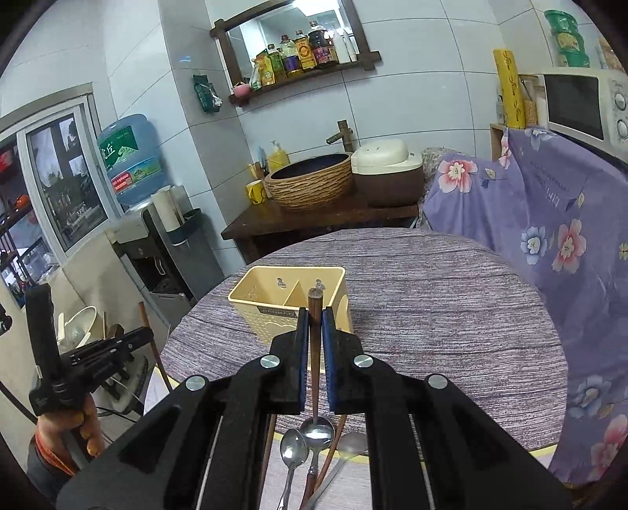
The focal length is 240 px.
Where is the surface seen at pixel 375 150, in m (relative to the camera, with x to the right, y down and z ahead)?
(0.192, -0.327, 0.699)

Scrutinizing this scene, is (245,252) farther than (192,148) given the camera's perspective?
Yes

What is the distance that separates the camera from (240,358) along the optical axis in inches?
15.65

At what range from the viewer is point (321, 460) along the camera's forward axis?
218mm

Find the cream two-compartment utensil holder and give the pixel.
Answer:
(275,304)

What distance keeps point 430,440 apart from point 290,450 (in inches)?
10.68

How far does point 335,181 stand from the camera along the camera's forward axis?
83.9cm

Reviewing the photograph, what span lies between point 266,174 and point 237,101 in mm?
443

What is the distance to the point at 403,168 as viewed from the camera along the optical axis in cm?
65.2

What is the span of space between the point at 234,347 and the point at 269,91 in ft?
3.846

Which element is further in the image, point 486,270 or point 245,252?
point 245,252

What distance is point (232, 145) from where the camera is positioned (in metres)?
1.086

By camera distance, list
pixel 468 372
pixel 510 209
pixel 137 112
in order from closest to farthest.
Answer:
1. pixel 468 372
2. pixel 510 209
3. pixel 137 112

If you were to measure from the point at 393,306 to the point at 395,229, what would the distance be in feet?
0.897

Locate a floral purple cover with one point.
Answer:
(550, 219)

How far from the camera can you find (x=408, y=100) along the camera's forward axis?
0.902 meters

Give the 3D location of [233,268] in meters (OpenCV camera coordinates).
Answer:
(-0.418, 0.076, 1.193)

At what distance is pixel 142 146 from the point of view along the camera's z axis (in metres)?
0.751

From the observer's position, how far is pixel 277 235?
1.147 m
